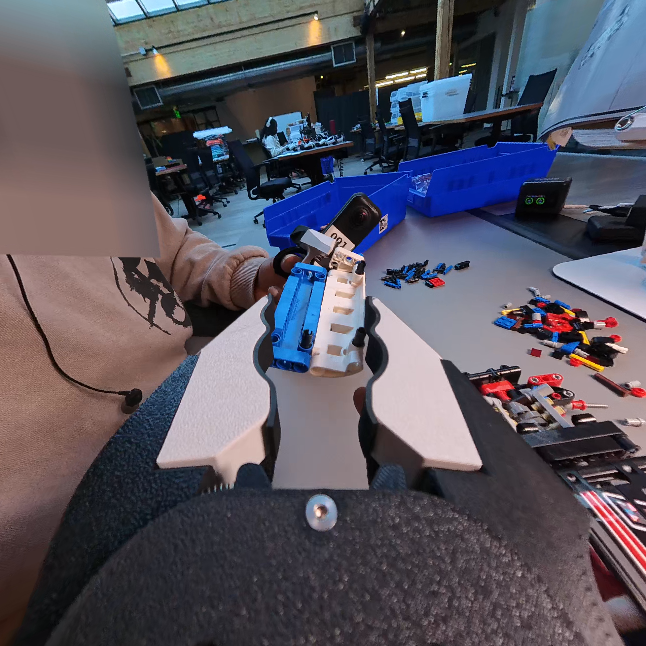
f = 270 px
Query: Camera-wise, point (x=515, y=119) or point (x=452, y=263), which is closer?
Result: point (x=452, y=263)
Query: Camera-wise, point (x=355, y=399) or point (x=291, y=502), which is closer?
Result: point (x=291, y=502)
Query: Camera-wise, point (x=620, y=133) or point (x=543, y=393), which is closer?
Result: point (x=543, y=393)
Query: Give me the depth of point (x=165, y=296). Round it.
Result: 33 centimeters
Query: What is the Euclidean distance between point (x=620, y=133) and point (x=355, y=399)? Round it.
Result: 36 centimeters
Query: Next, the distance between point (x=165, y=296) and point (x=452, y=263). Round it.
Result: 42 centimeters
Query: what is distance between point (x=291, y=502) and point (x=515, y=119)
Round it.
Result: 437 centimeters
